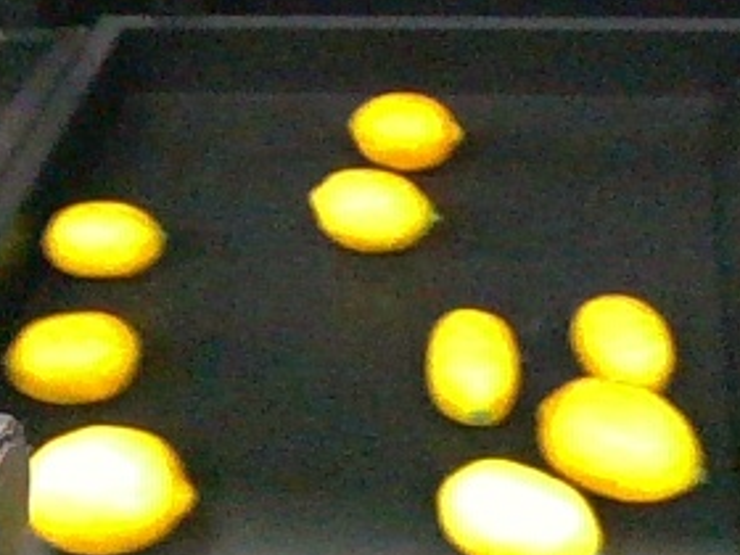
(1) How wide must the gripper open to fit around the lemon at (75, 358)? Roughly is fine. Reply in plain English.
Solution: The estimated width of the lemon at (75, 358) is 3 inches.
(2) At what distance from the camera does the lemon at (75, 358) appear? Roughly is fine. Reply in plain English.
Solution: From the viewpoint of this photo, the lemon at (75, 358) is 26 inches away.
